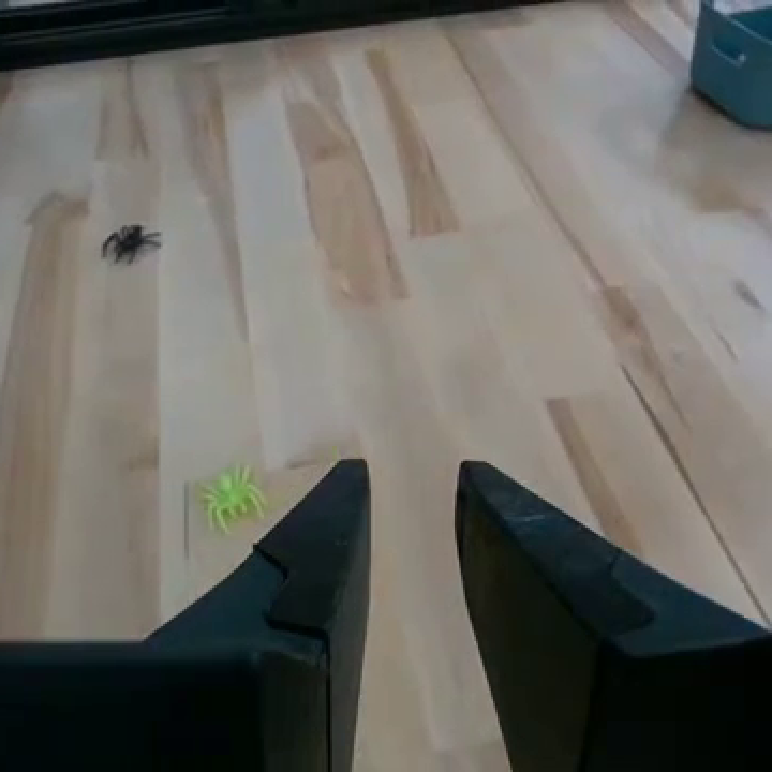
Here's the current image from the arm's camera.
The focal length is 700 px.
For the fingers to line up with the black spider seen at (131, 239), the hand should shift 14.7 centimetres to the left.
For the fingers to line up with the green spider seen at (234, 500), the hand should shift 6.4 centimetres to the left.
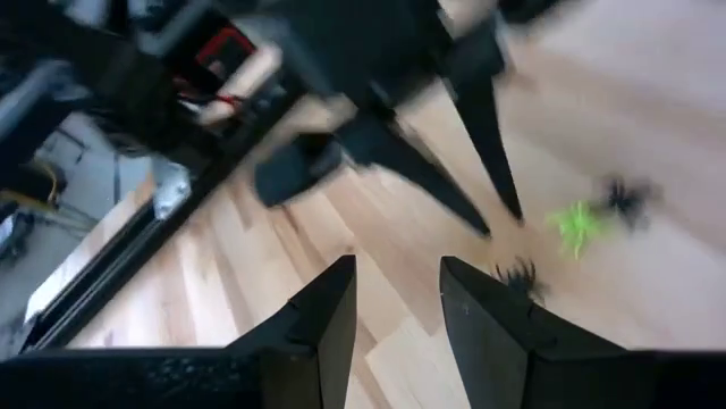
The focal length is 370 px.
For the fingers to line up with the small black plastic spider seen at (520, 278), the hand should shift 7.8 centimetres to the right.
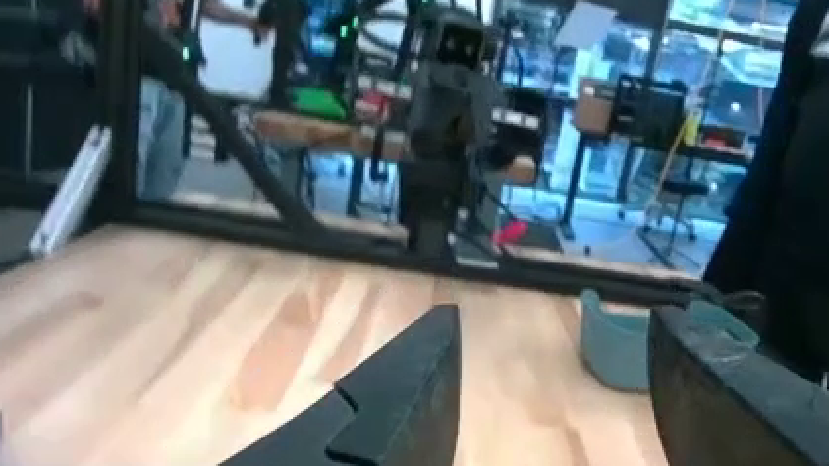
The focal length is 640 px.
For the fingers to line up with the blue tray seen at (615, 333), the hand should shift 7.8 centimetres to the right.
